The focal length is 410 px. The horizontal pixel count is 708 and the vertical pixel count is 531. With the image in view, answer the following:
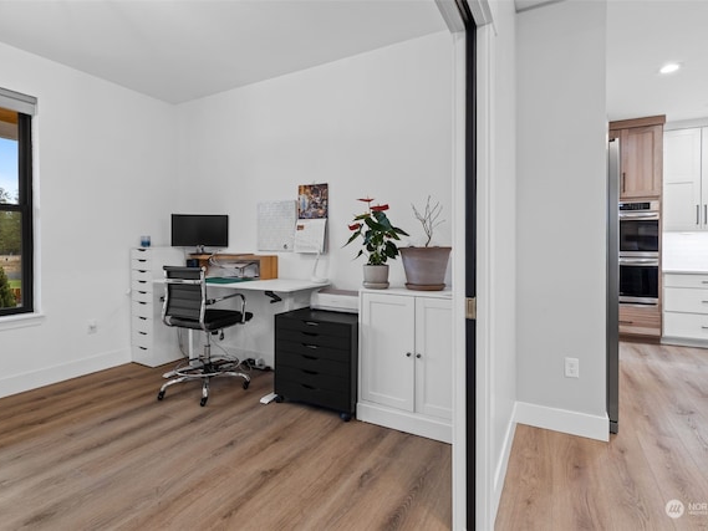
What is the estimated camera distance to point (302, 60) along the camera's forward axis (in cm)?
330

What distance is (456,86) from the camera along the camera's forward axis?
149 cm

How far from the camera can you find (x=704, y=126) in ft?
14.6

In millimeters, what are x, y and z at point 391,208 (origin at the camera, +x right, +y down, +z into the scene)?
(282, -431, 3055)

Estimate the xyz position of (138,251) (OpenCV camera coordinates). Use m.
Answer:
(-1.98, -0.13, 3.77)

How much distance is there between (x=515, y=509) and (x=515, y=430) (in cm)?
75

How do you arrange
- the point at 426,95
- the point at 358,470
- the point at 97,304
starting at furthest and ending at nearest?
the point at 97,304 → the point at 426,95 → the point at 358,470

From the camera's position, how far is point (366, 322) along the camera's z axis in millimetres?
2579

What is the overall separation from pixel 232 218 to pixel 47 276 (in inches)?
60.1

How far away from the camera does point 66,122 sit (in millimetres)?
3407

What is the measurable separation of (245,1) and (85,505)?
9.21 ft

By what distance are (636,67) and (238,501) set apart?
13.8 feet

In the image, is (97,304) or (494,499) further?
(97,304)

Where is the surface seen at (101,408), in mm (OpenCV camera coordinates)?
(-1730, 980, 2812)

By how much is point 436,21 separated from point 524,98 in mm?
856

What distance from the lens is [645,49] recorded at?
9.90 feet

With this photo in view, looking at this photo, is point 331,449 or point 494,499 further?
point 331,449

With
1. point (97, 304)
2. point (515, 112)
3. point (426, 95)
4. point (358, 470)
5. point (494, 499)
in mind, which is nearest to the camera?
point (494, 499)

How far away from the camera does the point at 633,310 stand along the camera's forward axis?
4.50 metres

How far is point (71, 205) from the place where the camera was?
11.3ft

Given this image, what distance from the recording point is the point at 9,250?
3206 millimetres

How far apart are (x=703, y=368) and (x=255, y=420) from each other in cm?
378
